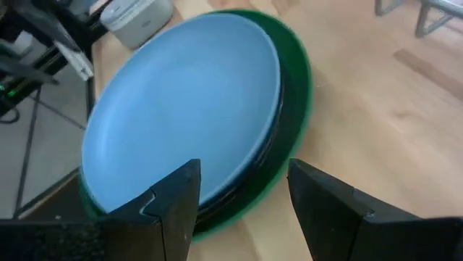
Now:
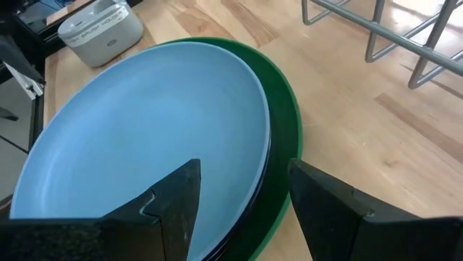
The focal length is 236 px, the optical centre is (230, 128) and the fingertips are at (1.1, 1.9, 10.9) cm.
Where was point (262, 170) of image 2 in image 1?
[270, 128]
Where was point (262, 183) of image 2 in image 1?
[273, 135]
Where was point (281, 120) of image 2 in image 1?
[296, 82]
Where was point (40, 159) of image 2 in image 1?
[96, 132]
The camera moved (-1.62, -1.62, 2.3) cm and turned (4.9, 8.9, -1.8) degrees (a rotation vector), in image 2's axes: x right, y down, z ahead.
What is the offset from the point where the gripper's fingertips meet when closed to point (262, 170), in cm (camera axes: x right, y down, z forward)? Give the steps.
Match in image 1: (270, 128)
Lens distortion: small
Without the rotation = (270, 128) rotated by (-4.9, -8.9, 1.8) degrees = (233, 149)
Shift in x = 233 - 262 = -29 px
Pixels from centre = 233 - 230 = 3 px
Depth = (focal length × move right - pixels from centre × move ahead) / shift = (236 × (-1.62) - 3 × 2.3) / (-29) = (-382.32 - 6.9) / (-29) = -389.22 / (-29) = 13.4 cm
Right of the camera = (x - centre x) × depth / focal length = (262 - 230) × 13.4 / 236 = 1.8 cm
Down from the camera = (y - centre y) × depth / focal length = (170 - 128) × 13.4 / 236 = 2.4 cm
Offset = (right, down, depth) - fingertips = (1.8, 2.4, 13.4) - (1.1, 1.9, 10.9) = (0.7, 0.5, 2.5) cm
Would the fingertips close on that exact spot? no
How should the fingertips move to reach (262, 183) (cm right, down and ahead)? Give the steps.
Match in image 1: (273, 135)
Lens distortion: small
Without the rotation = (273, 135) rotated by (-4.9, -8.9, 1.8) degrees = (235, 156)
Shift in x = 235 - 262 = -27 px
Pixels from centre = 235 - 230 = 5 px
Depth = (focal length × move right - pixels from centre × move ahead) / shift = (236 × (-1.62) - 5 × 2.3) / (-27) = (-382.32 - 11.5) / (-27) = -393.82 / (-27) = 14.6 cm
Right of the camera = (x - centre x) × depth / focal length = (262 - 230) × 14.6 / 236 = 2.0 cm
Down from the camera = (y - centre y) × depth / focal length = (183 - 128) × 14.6 / 236 = 3.4 cm
Offset = (right, down, depth) - fingertips = (2.0, 3.4, 14.6) - (1.1, 1.9, 10.9) = (0.9, 1.5, 3.7) cm
Would the fingertips close on that exact spot? no
